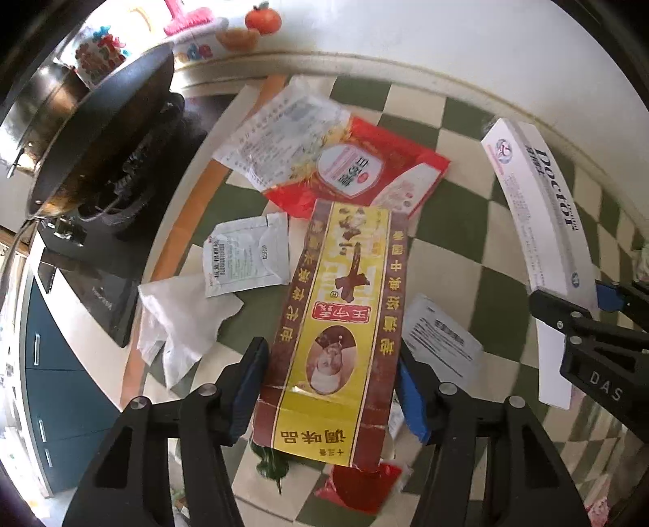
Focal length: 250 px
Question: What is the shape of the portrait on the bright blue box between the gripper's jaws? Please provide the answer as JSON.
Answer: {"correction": "The box is yellow and brown, not bright blue.", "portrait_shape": "oval"}

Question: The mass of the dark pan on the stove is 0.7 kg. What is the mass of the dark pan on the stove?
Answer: The mass of the dark pan is 0.7 kg.

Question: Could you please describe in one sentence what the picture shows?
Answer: A black gripper is positioned over a yellow and brown box on a green-and-cream checked surface, surrounded by packets, a crumpled white tissue and a long white box, with a dark pan on a stove to the left.

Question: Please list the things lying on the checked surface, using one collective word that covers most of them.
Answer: Packages

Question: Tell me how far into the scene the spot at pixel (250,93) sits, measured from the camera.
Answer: 34.4 centimeters

